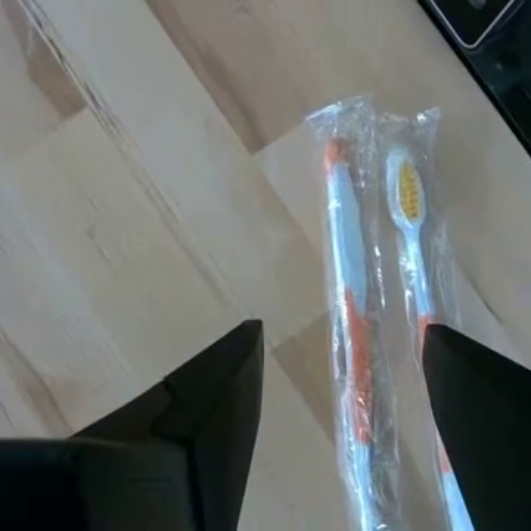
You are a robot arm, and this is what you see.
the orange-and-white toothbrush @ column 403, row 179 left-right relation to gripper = right
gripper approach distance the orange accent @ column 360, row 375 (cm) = 7.0
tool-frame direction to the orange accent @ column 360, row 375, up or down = down
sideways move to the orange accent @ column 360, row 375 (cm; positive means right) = +1.3
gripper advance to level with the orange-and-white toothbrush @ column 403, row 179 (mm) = 88
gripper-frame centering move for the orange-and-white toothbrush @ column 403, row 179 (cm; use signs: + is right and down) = +2.8, -2.5
